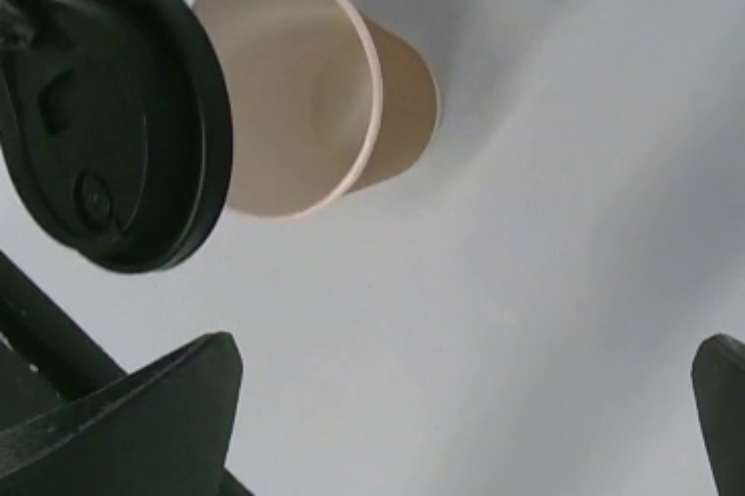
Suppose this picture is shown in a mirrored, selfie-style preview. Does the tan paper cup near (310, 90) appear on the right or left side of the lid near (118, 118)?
Left
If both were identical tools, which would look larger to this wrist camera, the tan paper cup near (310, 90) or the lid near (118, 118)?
The lid
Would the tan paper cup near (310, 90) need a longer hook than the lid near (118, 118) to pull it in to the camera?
Yes
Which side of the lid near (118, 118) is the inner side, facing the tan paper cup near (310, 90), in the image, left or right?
Right
